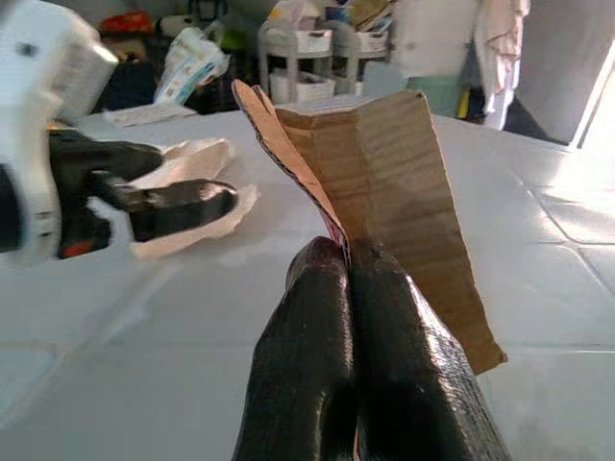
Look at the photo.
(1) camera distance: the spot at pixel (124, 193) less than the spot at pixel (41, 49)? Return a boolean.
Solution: false
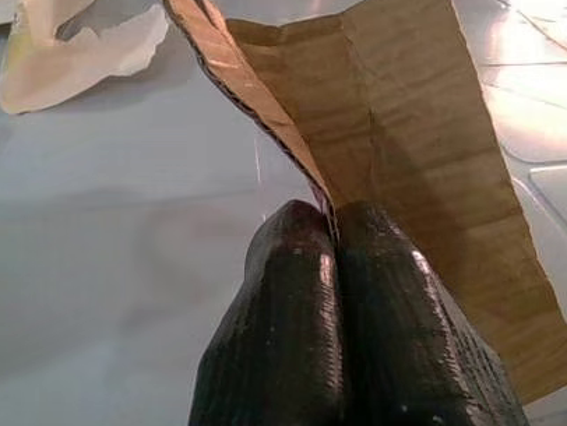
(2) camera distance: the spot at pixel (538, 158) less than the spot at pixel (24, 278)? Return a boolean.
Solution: false
